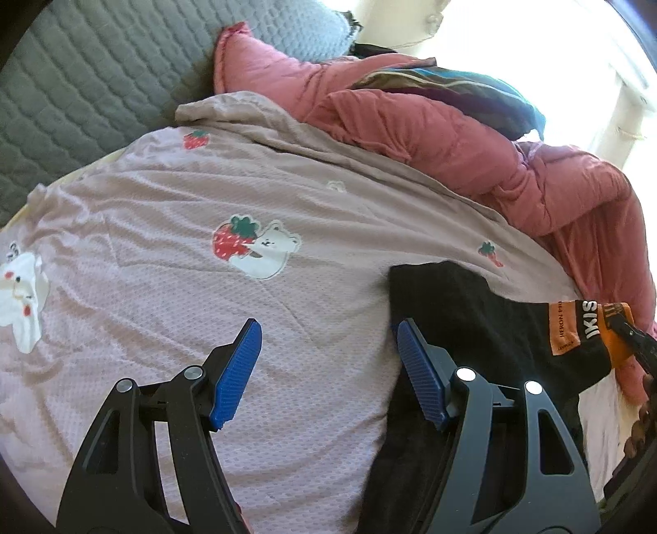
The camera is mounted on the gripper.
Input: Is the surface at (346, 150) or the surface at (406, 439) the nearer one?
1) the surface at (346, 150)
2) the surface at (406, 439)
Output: 2
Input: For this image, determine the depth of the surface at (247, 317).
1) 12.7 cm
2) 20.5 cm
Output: 2
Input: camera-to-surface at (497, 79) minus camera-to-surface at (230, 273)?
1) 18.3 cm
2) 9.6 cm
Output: 1
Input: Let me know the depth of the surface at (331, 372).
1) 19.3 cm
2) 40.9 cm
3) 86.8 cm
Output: 1
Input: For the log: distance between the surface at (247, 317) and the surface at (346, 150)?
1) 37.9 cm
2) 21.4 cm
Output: 1
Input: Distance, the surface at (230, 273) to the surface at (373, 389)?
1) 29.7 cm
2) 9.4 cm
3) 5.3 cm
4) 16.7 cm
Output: 4
